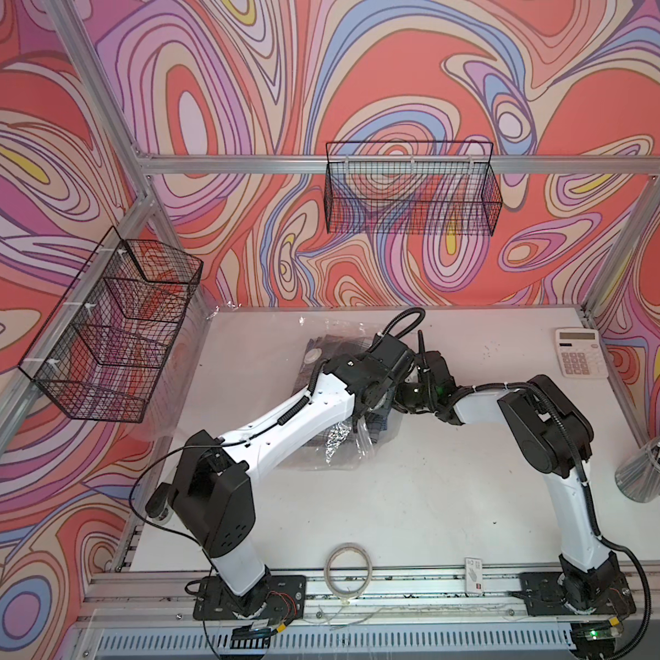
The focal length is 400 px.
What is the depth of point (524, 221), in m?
1.04
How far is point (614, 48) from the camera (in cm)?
77.2
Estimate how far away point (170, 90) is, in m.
0.81
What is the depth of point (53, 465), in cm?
69.3
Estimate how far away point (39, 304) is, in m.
0.66
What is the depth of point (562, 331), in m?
1.11
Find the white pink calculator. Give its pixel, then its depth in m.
(579, 350), 1.092 m
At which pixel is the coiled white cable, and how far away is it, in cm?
(344, 595), 74.4 cm
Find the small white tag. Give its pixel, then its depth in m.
(472, 567), 0.769 m
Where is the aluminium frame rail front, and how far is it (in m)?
(469, 614), 0.731 m
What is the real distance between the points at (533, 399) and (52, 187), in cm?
88.1
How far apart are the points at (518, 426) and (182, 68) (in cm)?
90.1
